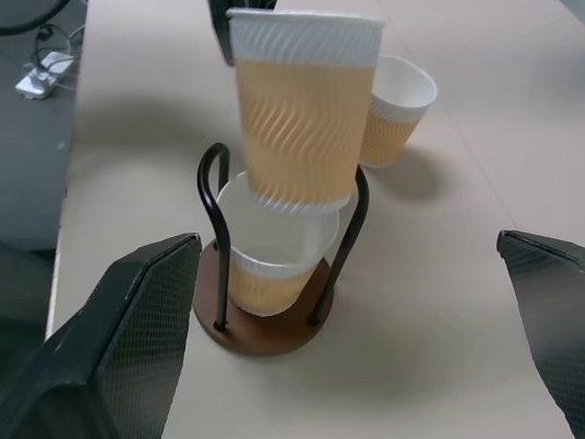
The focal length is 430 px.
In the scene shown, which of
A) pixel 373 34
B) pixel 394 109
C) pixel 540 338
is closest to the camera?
pixel 540 338

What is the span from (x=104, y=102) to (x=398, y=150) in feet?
0.934

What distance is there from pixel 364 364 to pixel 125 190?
234 millimetres

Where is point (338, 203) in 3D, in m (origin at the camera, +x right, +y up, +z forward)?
(0.023, 0.008, 0.215)

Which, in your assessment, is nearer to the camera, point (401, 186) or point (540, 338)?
point (540, 338)

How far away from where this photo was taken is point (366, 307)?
33.0 cm

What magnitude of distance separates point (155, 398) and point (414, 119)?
0.337m

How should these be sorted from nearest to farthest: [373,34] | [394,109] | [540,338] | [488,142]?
1. [540,338]
2. [373,34]
3. [394,109]
4. [488,142]

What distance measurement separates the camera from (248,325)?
300mm

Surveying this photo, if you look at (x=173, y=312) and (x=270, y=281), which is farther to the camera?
(x=270, y=281)

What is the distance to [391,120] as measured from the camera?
0.365 metres

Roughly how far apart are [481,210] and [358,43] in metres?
0.299

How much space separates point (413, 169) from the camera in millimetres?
428

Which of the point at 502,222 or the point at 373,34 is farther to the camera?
the point at 502,222

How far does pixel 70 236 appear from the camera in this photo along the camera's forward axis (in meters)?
0.330

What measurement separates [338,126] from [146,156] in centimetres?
24.8

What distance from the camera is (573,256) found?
7.6cm

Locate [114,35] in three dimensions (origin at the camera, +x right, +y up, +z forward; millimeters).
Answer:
(-196, 203, 475)

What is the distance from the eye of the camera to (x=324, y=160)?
195 millimetres

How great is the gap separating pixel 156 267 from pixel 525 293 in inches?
2.95

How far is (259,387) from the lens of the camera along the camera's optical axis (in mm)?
286

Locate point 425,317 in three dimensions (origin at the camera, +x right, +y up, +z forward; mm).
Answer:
(103, -76, 333)

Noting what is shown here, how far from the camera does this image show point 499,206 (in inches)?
16.47
